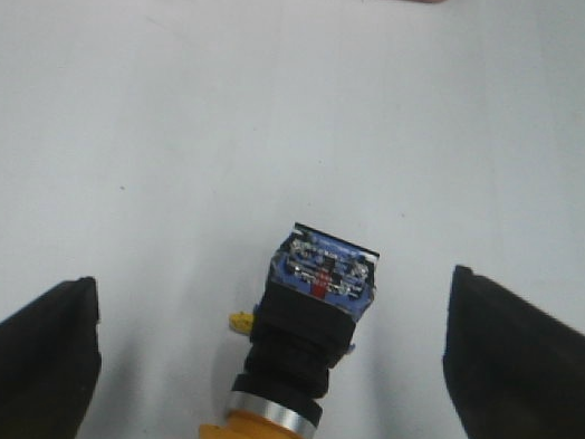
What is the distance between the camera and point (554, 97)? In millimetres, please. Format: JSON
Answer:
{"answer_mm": 262}
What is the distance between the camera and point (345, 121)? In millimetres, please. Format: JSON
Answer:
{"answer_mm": 242}
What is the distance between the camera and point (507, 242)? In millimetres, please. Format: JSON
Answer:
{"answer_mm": 228}
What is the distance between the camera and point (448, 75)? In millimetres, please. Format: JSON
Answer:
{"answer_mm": 259}
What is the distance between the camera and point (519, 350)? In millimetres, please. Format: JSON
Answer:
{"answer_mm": 92}
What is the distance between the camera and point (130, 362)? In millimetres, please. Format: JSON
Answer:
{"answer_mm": 191}
